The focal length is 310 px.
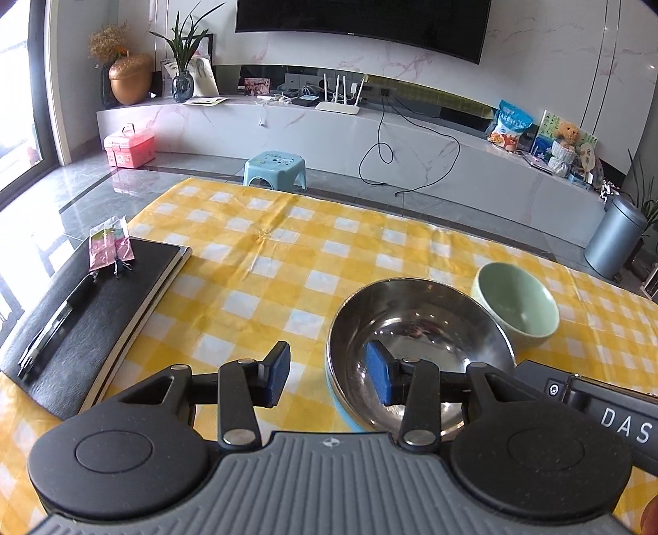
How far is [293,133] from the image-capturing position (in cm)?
129.7

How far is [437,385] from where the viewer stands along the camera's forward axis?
8.3cm

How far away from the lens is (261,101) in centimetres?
128.1

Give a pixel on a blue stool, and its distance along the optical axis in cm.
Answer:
(274, 167), 106.1 cm

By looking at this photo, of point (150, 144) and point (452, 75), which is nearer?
point (452, 75)

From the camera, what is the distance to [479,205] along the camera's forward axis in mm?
1292

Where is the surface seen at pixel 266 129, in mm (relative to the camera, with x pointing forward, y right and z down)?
(1305, -296, -683)

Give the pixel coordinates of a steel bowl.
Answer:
(428, 329)

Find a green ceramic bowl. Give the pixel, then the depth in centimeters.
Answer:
(518, 305), 27.2 centimeters

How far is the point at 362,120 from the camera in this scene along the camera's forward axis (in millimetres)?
1194

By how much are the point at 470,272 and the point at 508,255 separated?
0.094 m

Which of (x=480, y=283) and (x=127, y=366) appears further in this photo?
(x=480, y=283)

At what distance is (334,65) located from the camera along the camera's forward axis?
4.110 ft

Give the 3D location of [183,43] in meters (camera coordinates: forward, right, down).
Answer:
(1.164, -0.789, -1.250)

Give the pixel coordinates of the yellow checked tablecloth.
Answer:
[255, 280]

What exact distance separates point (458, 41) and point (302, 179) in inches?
37.29

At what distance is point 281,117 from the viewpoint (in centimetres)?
126.0

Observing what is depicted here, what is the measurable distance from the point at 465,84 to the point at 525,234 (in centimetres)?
77.0

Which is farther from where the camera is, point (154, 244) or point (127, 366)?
point (154, 244)

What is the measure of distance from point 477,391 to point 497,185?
4.635 feet

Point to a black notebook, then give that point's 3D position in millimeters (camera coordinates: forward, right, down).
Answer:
(95,313), at (211, -206, 34)

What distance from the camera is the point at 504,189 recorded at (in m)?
1.213
